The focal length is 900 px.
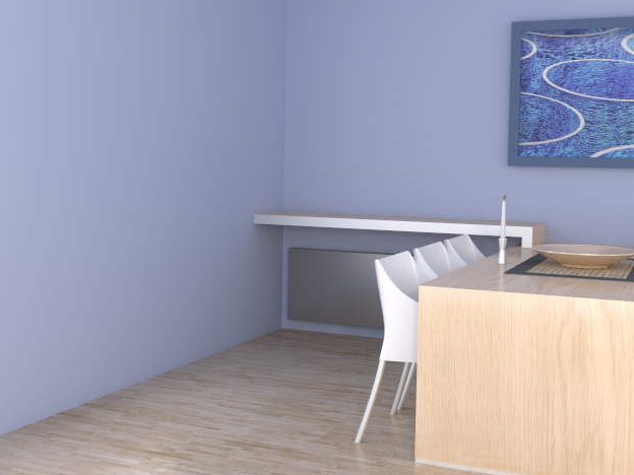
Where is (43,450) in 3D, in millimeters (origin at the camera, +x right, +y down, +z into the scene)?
(-1125, 873, 3718)

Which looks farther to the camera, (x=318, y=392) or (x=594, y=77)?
(x=594, y=77)

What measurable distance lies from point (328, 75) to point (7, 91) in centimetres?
282

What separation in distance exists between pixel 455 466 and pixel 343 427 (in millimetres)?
665

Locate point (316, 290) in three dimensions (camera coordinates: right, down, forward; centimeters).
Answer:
(0, 37, 627)

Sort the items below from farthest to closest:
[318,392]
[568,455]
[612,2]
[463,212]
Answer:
[463,212] → [612,2] → [318,392] → [568,455]

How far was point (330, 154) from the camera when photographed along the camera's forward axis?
246 inches

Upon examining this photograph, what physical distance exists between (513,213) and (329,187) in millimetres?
1280

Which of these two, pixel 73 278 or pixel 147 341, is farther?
pixel 147 341

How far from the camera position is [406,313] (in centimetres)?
381

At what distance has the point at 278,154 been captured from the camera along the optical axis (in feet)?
20.6

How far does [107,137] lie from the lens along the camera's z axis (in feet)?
14.7

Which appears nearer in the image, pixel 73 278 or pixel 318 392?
pixel 73 278

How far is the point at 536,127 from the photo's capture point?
561cm

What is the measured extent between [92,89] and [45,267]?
2.95 feet

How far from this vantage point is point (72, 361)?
432cm

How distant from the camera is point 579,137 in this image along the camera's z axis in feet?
18.1

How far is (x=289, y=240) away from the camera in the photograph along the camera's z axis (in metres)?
6.41

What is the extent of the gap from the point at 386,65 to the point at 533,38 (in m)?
0.99

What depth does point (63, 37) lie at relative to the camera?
4.12 meters

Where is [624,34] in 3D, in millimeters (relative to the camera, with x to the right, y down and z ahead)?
(1834, -1217, 5367)

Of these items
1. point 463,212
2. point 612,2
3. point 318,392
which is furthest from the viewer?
point 463,212

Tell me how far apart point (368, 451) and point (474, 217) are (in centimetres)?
245
